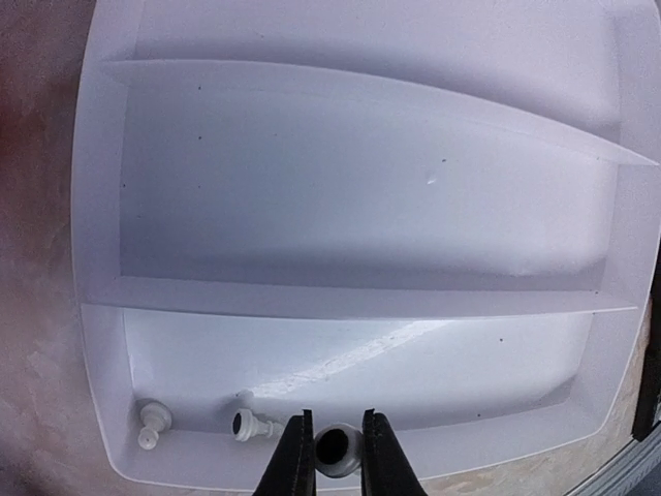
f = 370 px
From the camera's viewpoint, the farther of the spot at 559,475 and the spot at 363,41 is the spot at 559,475.
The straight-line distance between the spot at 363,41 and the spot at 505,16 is 8 centimetres.
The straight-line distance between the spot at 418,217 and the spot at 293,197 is 5 centimetres.
